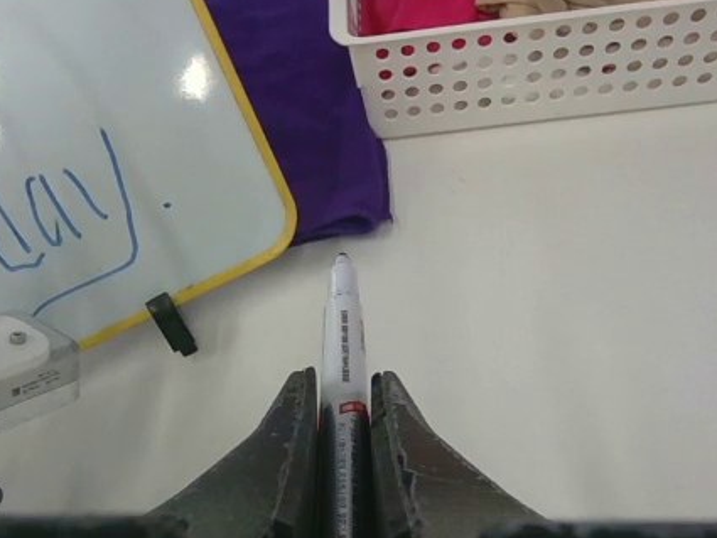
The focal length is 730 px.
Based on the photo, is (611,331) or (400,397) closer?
(400,397)

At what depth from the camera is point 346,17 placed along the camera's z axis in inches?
17.21

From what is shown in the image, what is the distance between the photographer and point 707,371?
35.3 centimetres

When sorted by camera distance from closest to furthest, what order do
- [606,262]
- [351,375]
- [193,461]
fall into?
[351,375] < [193,461] < [606,262]

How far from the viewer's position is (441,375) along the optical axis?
37.3 cm

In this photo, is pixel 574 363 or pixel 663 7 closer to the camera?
pixel 574 363

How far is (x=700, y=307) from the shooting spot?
0.375m

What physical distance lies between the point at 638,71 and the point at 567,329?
173 mm

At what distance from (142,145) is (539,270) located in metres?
0.221

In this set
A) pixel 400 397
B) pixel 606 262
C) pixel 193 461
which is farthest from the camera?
pixel 606 262

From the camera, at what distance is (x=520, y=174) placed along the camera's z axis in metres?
0.449

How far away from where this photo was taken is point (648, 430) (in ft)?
1.110

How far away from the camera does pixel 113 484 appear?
14.22 inches

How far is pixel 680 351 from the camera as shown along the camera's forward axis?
361mm

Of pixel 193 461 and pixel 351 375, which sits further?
pixel 193 461

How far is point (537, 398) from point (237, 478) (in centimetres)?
28.8

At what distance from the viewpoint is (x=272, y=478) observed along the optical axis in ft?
0.293

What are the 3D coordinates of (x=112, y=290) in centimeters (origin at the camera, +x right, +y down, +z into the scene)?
(-13.0, 1.2, 38.3)

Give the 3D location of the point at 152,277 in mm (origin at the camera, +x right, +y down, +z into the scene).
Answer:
(-109, 5, 387)

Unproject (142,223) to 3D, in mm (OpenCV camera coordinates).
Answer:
(-112, -23, 380)

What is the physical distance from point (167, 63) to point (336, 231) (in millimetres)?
131

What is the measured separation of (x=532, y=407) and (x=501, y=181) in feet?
0.504

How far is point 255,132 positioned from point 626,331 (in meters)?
0.217
